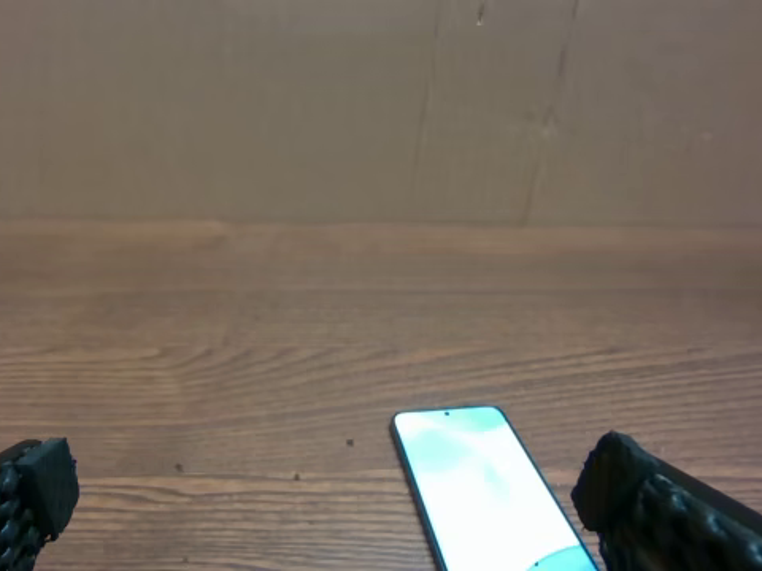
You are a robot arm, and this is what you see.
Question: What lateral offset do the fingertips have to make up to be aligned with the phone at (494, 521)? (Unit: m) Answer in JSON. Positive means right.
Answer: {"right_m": 0.098}

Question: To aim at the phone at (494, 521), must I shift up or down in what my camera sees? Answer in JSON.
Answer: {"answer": "down"}

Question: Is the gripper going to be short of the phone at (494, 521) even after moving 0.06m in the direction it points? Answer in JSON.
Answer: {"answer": true}

